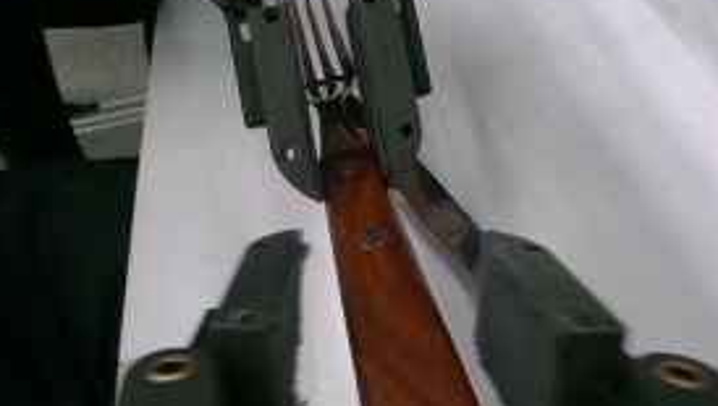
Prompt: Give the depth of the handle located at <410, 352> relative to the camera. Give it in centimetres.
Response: 7.3

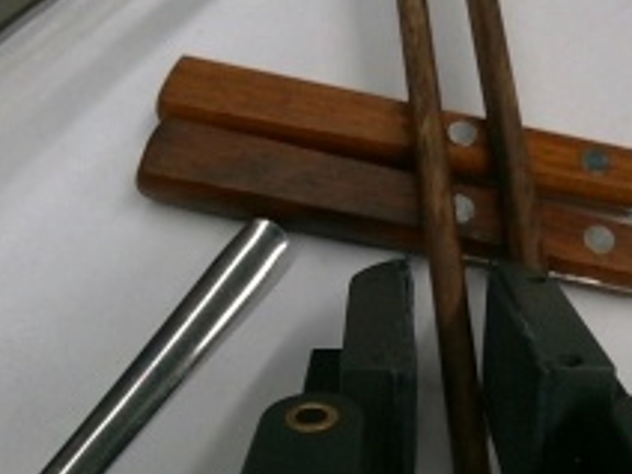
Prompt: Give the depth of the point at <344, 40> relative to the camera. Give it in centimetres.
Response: 15.4

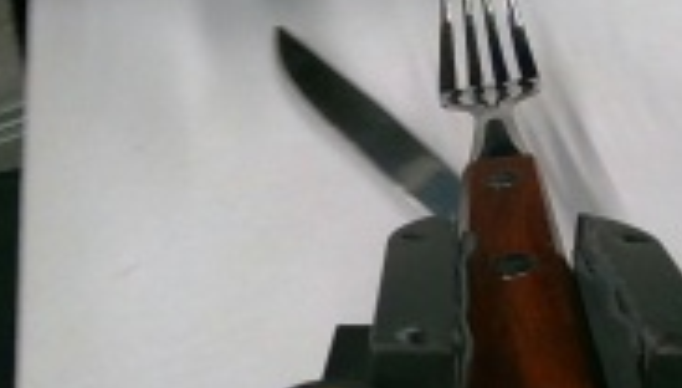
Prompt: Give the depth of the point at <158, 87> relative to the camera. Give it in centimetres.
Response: 27.7

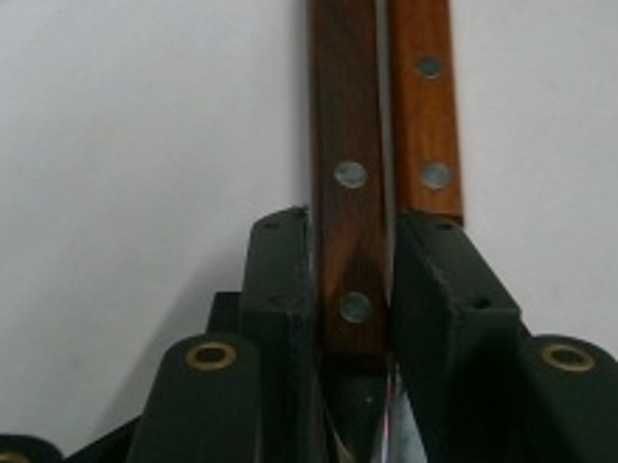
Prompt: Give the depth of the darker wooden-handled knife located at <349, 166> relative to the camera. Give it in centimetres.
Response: 10.1

